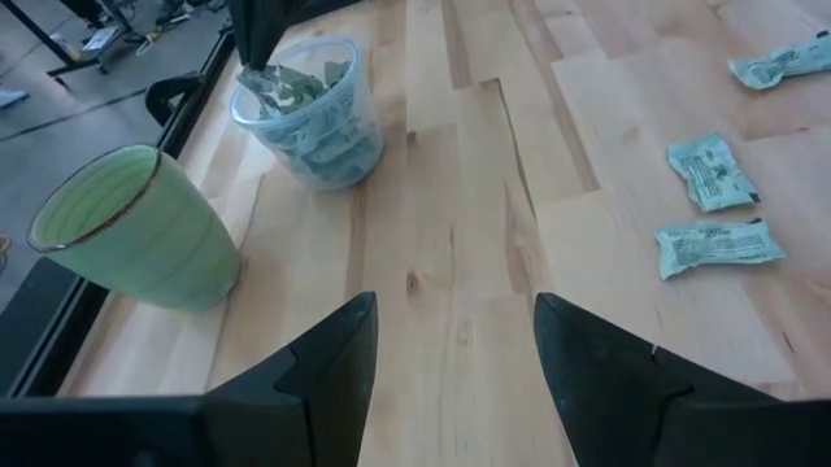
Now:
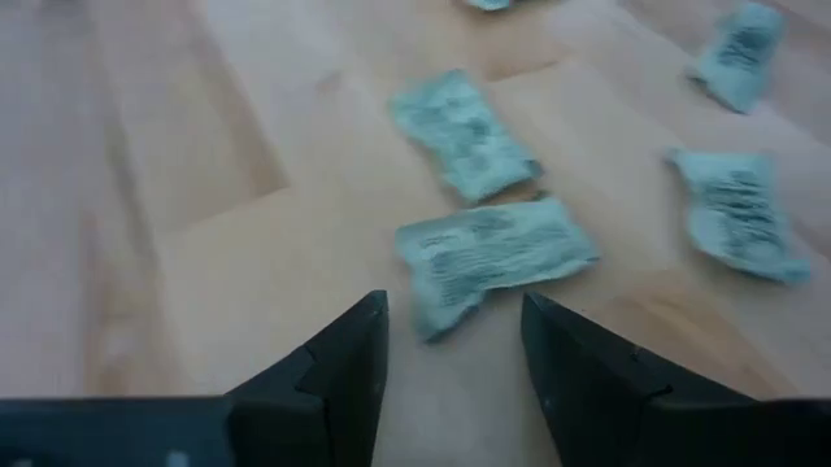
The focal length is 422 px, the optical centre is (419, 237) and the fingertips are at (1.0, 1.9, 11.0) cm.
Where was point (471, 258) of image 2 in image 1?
[697, 245]
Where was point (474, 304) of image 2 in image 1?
[693, 266]
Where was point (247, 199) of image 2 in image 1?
[578, 192]
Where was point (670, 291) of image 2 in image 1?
[829, 281]
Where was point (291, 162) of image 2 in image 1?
[602, 176]
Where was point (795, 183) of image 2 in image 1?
out of view
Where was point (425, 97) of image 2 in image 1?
[690, 149]
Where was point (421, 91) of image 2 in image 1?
[689, 145]
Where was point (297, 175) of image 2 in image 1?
[605, 184]
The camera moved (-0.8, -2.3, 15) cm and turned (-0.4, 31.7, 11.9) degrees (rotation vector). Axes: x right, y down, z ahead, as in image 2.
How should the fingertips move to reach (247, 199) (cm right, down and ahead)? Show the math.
Same point in image 1: (578, 192)
Lens distortion: small
With the camera's turn undone = (578, 192) rotated by (0.4, -31.7, -11.9) degrees = (326, 184)
Shift in x = 326 - 247 = 79 px
Pixels from centre = 326 - 419 = -93 px
Depth = (focal length * move right - pixels from centre * move ahead) / shift = (422 * (-0.8) - (-93) * 15) / 79 = (-337.6 - (-1395)) / 79 = 1057.4 / 79 = 13.4 cm
Right of the camera = (x - centre x) * depth / focal length = (247 - 419) * 13.4 / 422 = -5.5 cm
Down from the camera = (y - centre y) * depth / focal length = (199 - 237) * 13.4 / 422 = -1.2 cm
Offset = (right, down, depth) - fingertips = (-5.5, -1.2, 13.4) - (1.0, 1.9, 11.0) = (-6.5, -3.1, 2.4) cm
Would the fingertips close on that exact spot? no
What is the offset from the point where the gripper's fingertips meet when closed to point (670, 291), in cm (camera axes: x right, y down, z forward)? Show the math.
Same point in image 1: (829, 281)
Lens distortion: small
With the camera's turn undone = (829, 281) rotated by (0.4, -31.7, -11.9) degrees = (513, 224)
Shift in x = 513 - 670 = -157 px
Pixels from centre = 513 - 419 = 94 px
Depth = (focal length * move right - pixels from centre * move ahead) / shift = (422 * (-0.8) - 94 * 15) / (-157) = (-337.6 - 1410) / (-157) = -1747.6 / (-157) = 11.1 cm
Right of the camera = (x - centre x) * depth / focal length = (670 - 419) * 11.1 / 422 = 6.6 cm
Down from the camera = (y - centre y) * depth / focal length = (291 - 237) * 11.1 / 422 = 1.4 cm
Offset = (right, down, depth) - fingertips = (6.6, 1.4, 11.1) - (1.0, 1.9, 11.0) = (5.6, -0.5, 0.1) cm
Would the fingertips close on that exact spot? no
